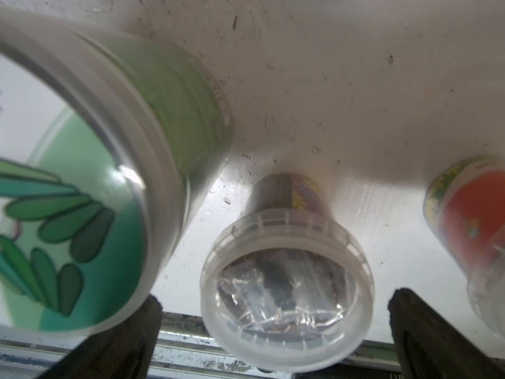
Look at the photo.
Compute the left/right, up/down and forward/back components of the move to the red-labelled cup near (498, 228), in the hand frame. Report lengths in cm. Round it. Return JSON. Positive means right and up and forward.
=> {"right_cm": 9, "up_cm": 3, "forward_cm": 1}
Compute the left/right, up/down and forward/back components of the move to the green leaf-lidded jar near (34, 184), in the hand frame. Report lengths in cm. Round it. Return JSON. Count right and up and forward as positive.
=> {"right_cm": -5, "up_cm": 6, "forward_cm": -2}
